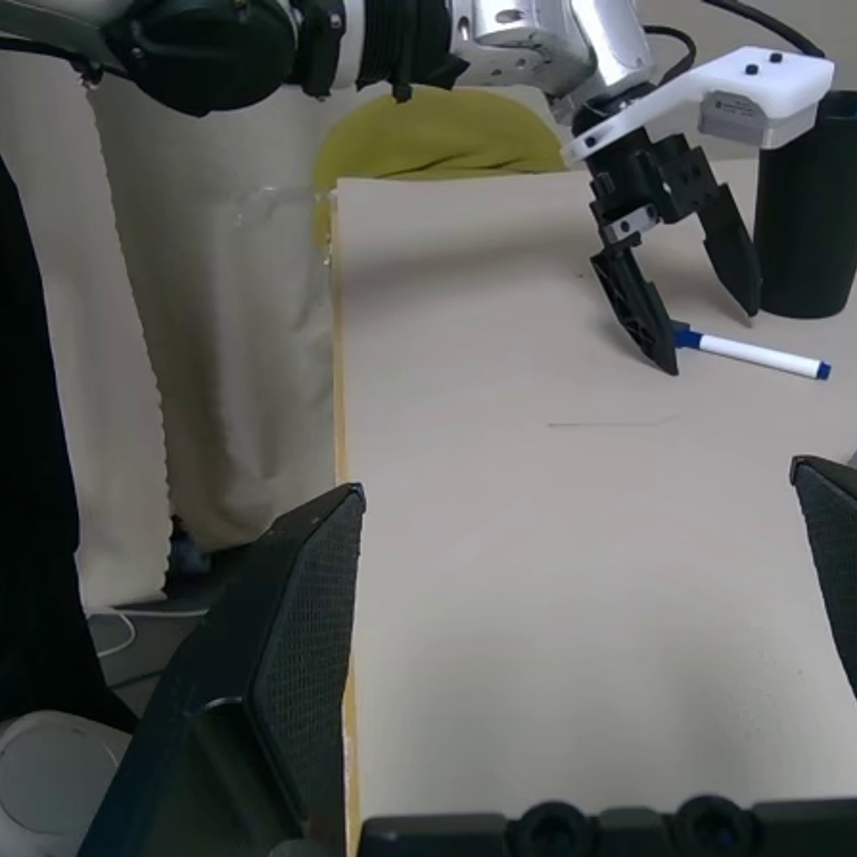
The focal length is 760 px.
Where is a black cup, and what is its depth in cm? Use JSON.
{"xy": [821, 183], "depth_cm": 41.9}
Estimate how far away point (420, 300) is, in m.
0.494
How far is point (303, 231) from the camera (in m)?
1.163
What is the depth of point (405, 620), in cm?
26.8
